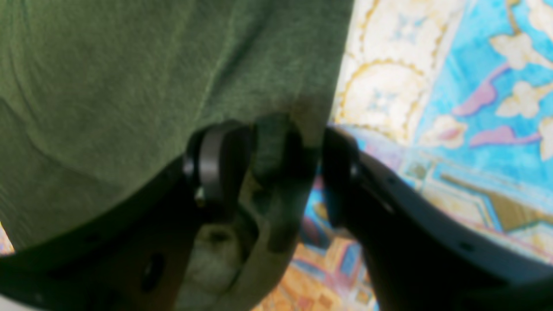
what depth is point (230, 76) at
about 11.0 centimeters

Depth reading at point (487, 146)?
about 8.8 centimeters

Checking: how far is point (529, 197) from my camera right now?
about 8.7 centimeters

Given 20 centimeters, is point (254, 54) nearer the camera than that?
yep

